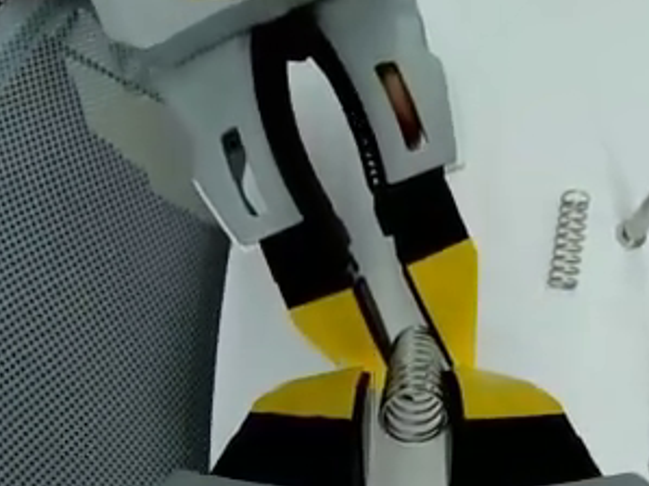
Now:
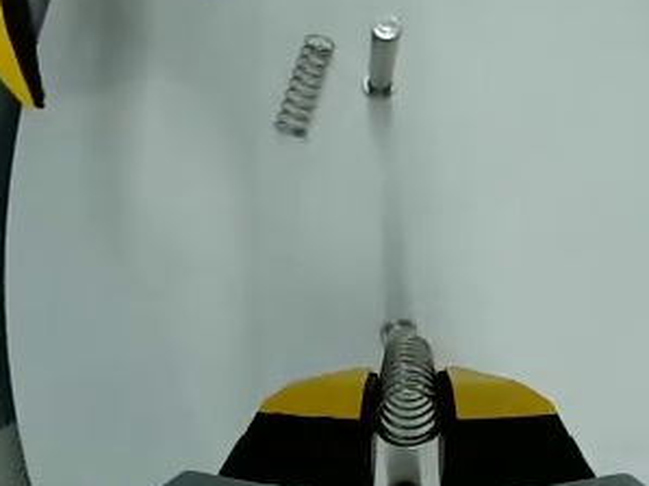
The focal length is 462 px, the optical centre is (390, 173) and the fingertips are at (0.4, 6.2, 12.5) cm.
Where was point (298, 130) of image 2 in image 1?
[570, 283]
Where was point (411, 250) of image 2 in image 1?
out of view
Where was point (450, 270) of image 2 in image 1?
out of view
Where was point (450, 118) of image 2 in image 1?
out of view
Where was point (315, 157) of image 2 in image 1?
[586, 308]
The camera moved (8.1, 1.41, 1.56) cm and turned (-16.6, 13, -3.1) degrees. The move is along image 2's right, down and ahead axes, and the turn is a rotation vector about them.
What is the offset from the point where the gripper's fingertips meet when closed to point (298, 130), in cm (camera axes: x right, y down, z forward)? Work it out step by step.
In image 1: (570, 283)
Lens distortion: too large to triangulate
Depth by eye ≈ 22.5 cm
Right of the camera ≈ -4.6 cm
Down from the camera ≈ -2.2 cm
From the fingertips = (right, down, depth) - fingertips = (-4.6, -2.2, 22.5) - (0.4, 6.2, 12.5) = (-5.0, -8.4, 10.0) cm
Would closing now pinch that exact spot? no
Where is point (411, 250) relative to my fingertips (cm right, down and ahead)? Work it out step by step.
In image 1: out of view, so can't triangulate
Depth by eye ≈ 21.4 cm
Right of the camera = (x - centre x) · depth / focal length = (411 - 390) · 21.4 / 462 = 1.0 cm
Down from the camera = (y - centre y) · depth / focal length = (250 - 173) · 21.4 / 462 = 3.6 cm
From the fingertips = (right, down, depth) - fingertips = (1.0, 3.6, 21.4) - (0.4, 6.2, 12.5) = (0.6, -2.6, 8.9) cm
Would closing now pinch that exact spot? no
